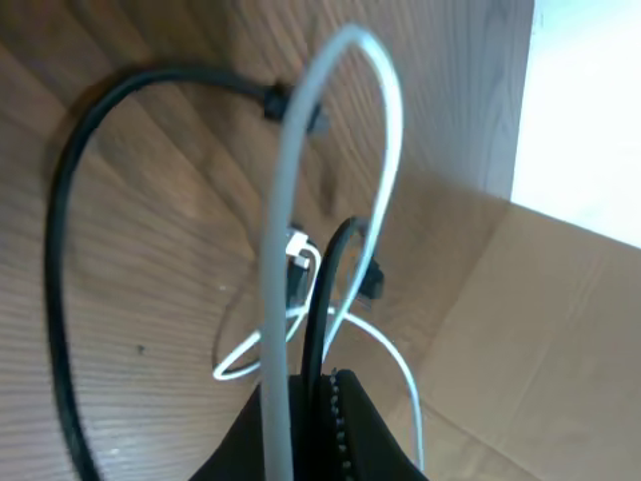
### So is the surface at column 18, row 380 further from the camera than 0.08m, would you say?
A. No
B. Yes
B. Yes

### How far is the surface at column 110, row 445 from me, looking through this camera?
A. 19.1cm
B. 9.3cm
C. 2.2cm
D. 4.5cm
A. 19.1cm

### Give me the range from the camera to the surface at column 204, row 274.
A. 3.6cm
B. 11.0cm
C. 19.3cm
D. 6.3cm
C. 19.3cm

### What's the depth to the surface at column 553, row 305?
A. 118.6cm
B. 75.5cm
B. 75.5cm

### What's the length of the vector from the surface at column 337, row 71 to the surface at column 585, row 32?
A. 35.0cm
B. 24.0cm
A. 35.0cm

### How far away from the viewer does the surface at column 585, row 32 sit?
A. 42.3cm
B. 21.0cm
A. 42.3cm

